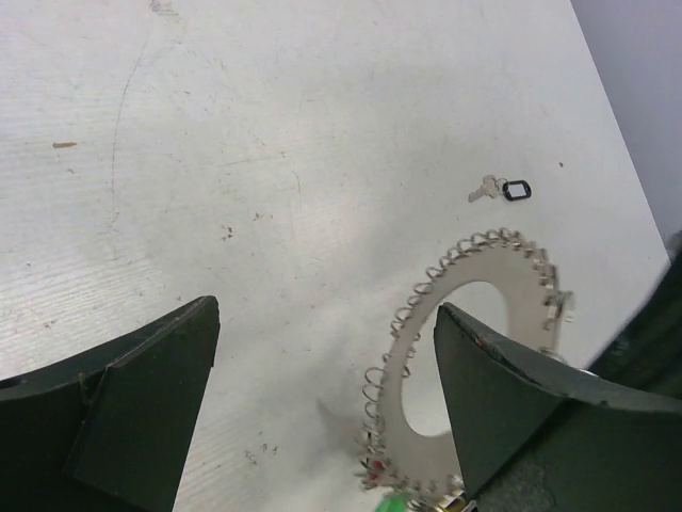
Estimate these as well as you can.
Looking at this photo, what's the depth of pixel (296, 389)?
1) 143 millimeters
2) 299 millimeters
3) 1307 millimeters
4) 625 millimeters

2

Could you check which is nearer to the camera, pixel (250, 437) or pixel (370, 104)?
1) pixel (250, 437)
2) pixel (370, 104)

1

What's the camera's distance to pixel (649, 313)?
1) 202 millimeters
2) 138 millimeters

2

